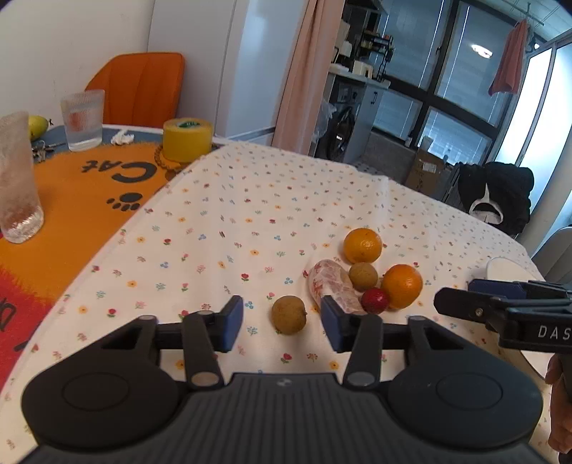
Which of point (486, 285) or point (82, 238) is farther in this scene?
point (82, 238)

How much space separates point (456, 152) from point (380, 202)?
260.9 centimetres

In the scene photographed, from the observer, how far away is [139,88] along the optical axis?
765 millimetres

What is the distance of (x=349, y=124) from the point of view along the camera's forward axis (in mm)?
1826

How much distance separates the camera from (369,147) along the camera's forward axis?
2614mm

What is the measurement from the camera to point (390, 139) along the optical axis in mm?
2488

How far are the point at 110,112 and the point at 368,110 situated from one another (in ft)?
6.696

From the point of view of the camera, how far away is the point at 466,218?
1.464 feet

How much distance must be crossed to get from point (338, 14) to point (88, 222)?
48.64 inches

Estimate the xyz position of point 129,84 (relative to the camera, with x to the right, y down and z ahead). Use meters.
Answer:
(-0.581, -0.585, 0.758)

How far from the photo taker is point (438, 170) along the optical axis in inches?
83.06

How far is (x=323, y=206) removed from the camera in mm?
334

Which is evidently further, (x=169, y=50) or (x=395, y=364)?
(x=169, y=50)

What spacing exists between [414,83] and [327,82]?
1.511 m

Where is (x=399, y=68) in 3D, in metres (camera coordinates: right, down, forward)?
(1.191, -1.744, 2.127)

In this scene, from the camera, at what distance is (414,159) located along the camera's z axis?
2.199 m

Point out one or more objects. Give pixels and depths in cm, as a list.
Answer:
- separate brown fruit (289,314): 17.9 cm
- small brown fruit (363,276): 22.6 cm
- orange cat mat (82,200): 25.3 cm
- yellow tape roll (188,139): 34.8 cm
- orange chair (139,89): 76.5 cm

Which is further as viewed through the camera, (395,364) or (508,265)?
(508,265)
